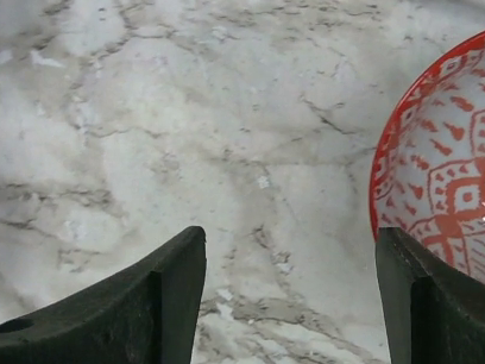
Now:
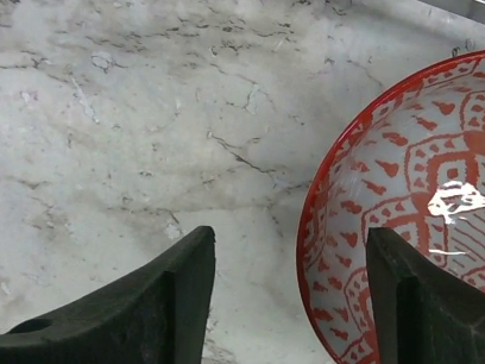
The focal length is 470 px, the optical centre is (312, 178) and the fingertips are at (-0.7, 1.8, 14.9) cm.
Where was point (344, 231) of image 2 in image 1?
[411, 183]
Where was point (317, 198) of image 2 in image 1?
[387, 151]
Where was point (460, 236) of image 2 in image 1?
out of view
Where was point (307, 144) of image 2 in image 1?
[384, 110]
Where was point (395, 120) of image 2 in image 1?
[462, 84]
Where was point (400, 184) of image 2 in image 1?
[464, 148]
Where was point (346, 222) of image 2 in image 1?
[414, 175]
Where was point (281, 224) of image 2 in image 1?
[356, 181]
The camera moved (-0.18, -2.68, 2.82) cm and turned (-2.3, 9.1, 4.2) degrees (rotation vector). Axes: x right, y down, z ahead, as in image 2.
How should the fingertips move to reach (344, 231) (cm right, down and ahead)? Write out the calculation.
Same point in image 1: (411, 183)
Lens distortion: small
With the camera's turn undone = (411, 183) rotated by (2.3, -9.1, -4.2) degrees = (334, 160)
Parallax in y = 160 - 231 = -71 px
Pixels from centre = 160 - 178 = -18 px
Depth = (focal length × move down - pixels from centre × move ahead) / parallax = (470 × (-2.68) - (-18) × 2.82) / (-71) = (-1259.6 - (-50.76)) / (-71) = -1208.84 / (-71) = 17.0 cm
Right of the camera = (x - centre x) × depth / focal length = (344 - 312) × 17.0 / 470 = 1.2 cm
Down from the camera = (y - centre y) × depth / focal length = (231 - 178) × 17.0 / 470 = 1.9 cm
From the fingertips = (right, down, depth) - fingertips = (1.2, 1.9, 17.0) - (-0.7, 1.8, 14.9) = (1.9, 0.1, 2.1) cm
Would the fingertips close on that exact spot? maybe
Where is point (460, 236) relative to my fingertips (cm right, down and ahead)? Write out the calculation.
Same point in image 1: out of view, so can't triangulate
Estimated depth ≈ 18.2 cm
Right of the camera = (x - centre x) × depth / focal length = (460 - 312) × 18.2 / 470 = 5.7 cm
Down from the camera = (y - centre y) × depth / focal length = (236 - 178) × 18.2 / 470 = 2.2 cm
From the fingertips = (right, down, depth) - fingertips = (5.7, 2.2, 18.2) - (-0.7, 1.8, 14.9) = (6.4, 0.4, 3.3) cm
Would the fingertips close on that exact spot? no
